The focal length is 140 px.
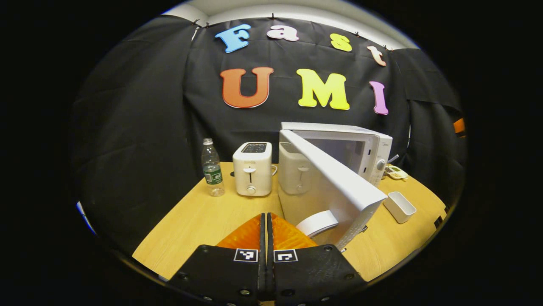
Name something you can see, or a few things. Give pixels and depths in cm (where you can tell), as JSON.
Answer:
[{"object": "water bottle", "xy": [211, 168]}, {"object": "door handle", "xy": [317, 222], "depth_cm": 11.0}, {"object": "white toaster", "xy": [252, 168], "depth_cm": 41.8}]

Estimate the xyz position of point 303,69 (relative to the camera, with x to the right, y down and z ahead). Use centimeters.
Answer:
(21.2, -63.6, 70.0)

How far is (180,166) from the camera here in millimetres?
720

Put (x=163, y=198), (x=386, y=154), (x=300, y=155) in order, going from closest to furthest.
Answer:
(x=300, y=155), (x=386, y=154), (x=163, y=198)

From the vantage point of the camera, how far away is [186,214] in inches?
12.83

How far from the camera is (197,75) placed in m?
0.633

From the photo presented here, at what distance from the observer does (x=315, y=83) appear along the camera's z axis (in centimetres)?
72.9

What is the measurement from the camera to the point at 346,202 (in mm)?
94

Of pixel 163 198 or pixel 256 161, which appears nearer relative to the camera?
pixel 256 161

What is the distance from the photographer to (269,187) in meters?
0.463

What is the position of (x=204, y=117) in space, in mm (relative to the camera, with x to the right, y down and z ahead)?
(-405, -262, 724)

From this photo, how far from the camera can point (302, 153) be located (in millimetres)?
198

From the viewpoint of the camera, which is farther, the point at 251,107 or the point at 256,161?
the point at 251,107

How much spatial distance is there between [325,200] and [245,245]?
9.4cm

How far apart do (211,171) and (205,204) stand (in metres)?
0.131

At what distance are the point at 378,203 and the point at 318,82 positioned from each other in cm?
90.0

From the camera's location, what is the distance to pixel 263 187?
448 millimetres

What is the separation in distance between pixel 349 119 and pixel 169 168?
1207 mm
